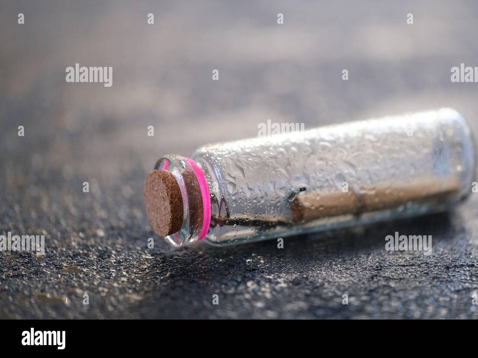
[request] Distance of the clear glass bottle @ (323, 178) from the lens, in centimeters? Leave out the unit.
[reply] 17.1
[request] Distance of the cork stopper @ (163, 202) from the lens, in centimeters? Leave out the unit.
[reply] 16.2
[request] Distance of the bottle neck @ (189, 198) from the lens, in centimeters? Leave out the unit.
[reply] 15.9
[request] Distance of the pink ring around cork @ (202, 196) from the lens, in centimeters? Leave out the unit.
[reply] 16.0
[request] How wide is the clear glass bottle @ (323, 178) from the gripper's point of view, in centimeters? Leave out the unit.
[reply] 1.9
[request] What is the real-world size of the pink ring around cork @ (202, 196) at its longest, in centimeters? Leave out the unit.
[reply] 1.4
